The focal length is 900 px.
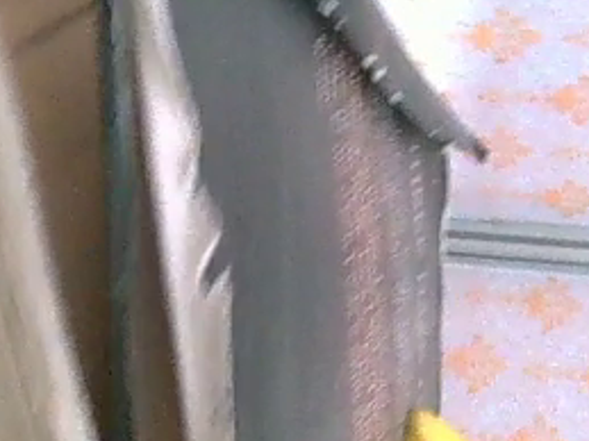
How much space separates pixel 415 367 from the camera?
0.622 feet

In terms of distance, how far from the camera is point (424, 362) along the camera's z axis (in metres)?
0.20

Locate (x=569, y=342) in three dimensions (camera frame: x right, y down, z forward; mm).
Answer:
(254, 115, 869)

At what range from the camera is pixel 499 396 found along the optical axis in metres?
0.85

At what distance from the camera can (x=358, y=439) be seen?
133mm

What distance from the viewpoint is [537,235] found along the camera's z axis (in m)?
0.90

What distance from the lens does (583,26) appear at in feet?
2.20

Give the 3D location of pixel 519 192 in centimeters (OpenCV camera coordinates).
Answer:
(20.6, -2.5, 86.6)

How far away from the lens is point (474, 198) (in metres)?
0.89

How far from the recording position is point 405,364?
17.7 centimetres

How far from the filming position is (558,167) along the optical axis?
819 millimetres
